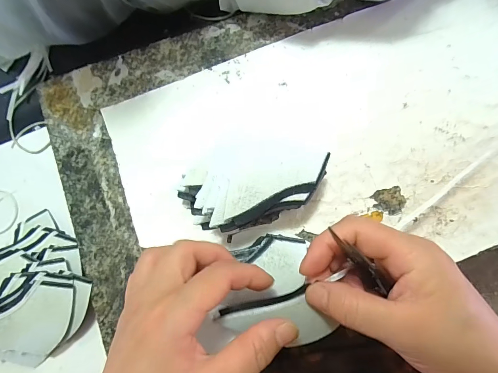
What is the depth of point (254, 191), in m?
0.229
